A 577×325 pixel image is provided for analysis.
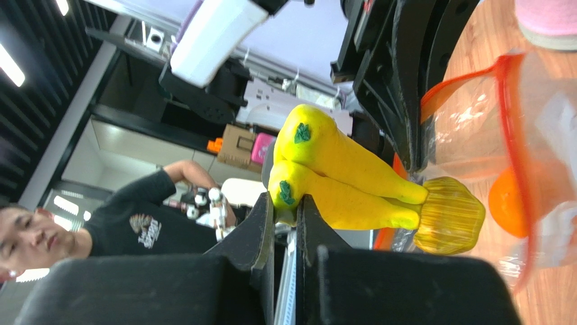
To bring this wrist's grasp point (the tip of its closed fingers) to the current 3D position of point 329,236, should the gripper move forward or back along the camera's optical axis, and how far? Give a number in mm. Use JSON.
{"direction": "back", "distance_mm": 68}

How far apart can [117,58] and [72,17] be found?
2.880 feet

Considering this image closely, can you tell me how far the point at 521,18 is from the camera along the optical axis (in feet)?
1.314

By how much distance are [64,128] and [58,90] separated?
494 mm

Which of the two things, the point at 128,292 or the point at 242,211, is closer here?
the point at 128,292

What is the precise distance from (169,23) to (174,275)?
855 mm

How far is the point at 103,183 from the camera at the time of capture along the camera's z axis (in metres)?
4.029

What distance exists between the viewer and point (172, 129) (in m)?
4.280

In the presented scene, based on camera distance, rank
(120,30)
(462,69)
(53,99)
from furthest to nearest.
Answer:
(120,30), (53,99), (462,69)

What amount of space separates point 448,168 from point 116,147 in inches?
190.06

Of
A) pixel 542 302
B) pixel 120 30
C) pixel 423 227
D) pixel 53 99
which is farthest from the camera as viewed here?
pixel 120 30

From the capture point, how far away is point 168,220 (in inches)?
39.68

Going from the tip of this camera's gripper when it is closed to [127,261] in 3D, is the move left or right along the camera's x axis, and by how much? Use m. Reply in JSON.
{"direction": "left", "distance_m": 0.018}

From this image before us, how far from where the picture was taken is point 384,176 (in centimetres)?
16.9

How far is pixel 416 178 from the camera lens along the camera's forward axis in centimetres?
22.2

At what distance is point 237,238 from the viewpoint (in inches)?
3.37

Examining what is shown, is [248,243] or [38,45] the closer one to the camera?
[248,243]

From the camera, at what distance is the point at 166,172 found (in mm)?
1074

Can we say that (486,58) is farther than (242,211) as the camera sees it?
No

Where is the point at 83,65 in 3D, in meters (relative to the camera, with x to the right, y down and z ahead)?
(-2.767, -1.314, 3.948)

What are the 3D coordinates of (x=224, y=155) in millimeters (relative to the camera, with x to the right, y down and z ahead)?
(-822, -83, 3988)

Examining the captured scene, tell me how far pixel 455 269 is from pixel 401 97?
0.188 meters

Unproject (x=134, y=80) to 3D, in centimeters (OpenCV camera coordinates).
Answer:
(-233.3, -125.6, 448.5)

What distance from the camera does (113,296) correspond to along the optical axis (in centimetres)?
3.1

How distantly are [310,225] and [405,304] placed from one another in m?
0.065

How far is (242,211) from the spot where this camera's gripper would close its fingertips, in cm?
107.3

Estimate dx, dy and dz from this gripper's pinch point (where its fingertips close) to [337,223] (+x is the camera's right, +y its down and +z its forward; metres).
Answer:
(0.030, 0.017, 0.012)
